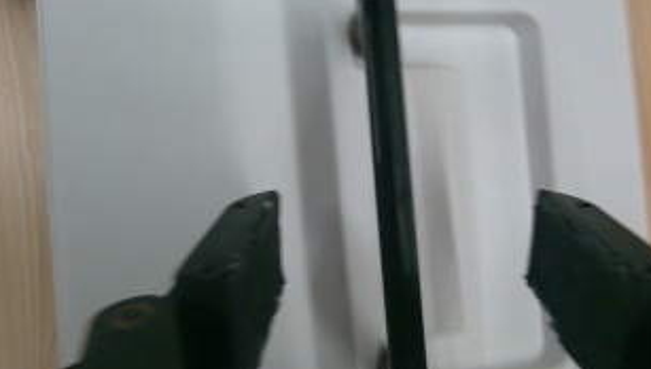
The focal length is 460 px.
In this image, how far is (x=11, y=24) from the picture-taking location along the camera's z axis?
10.62 inches

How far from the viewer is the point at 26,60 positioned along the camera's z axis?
0.890ft

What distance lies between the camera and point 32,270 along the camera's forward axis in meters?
0.26

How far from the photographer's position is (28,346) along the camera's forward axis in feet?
0.85

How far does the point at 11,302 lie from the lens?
10.23 inches

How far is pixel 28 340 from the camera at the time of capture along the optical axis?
0.26 meters

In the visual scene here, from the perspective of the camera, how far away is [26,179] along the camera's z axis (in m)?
0.27

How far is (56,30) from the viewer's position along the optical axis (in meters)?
0.19
